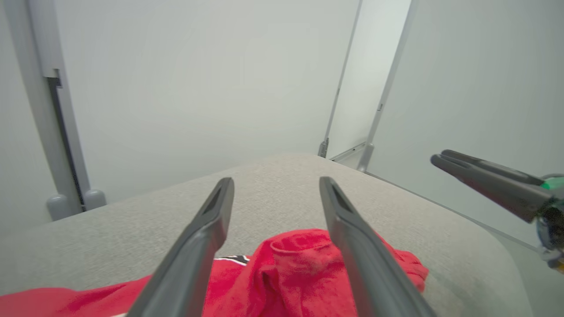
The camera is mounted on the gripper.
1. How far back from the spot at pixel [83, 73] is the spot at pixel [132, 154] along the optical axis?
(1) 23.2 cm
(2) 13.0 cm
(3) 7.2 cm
(2)
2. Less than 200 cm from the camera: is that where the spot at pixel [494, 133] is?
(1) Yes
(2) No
(1)
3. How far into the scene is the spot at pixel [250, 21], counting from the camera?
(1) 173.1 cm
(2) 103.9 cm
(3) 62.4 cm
(3)
